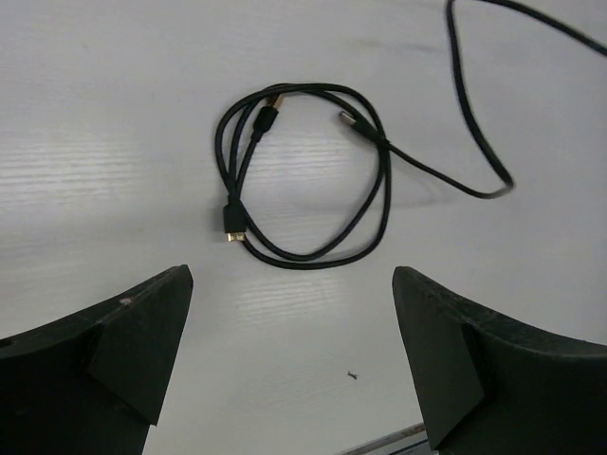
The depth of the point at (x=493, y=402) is 2.9 inches.
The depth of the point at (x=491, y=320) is 3.5 inches.
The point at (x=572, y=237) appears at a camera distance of 17.6 inches.
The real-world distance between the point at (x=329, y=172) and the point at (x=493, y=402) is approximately 9.9 inches.
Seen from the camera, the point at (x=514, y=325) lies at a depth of 3.4 inches.
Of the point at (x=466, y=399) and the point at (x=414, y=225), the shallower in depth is the point at (x=466, y=399).
